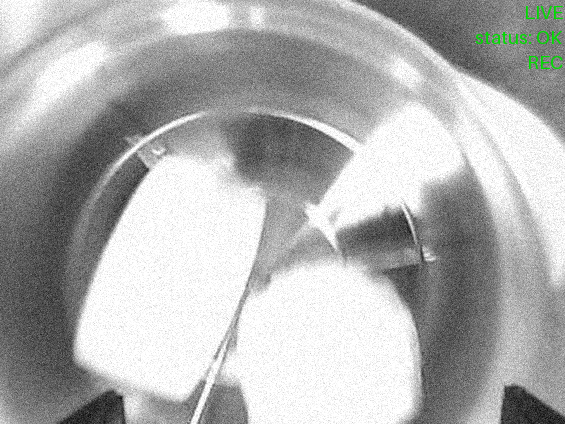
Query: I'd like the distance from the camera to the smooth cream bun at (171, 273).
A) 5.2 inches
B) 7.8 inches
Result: B)
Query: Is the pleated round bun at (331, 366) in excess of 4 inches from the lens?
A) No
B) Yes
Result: B)
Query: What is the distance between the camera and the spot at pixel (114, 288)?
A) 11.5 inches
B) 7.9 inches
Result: B)
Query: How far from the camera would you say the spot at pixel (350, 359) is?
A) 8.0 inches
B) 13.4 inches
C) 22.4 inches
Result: A)
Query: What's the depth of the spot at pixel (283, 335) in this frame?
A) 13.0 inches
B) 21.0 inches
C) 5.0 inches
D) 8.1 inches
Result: D)
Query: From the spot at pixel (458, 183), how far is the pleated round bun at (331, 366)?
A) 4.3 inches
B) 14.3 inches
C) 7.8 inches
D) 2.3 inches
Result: D)
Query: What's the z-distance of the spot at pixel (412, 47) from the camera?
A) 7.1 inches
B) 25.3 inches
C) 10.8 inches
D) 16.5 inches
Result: A)
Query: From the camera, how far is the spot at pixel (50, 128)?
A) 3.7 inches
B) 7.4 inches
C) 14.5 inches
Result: B)
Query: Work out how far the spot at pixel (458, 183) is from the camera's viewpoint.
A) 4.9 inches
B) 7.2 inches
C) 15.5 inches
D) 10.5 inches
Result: B)
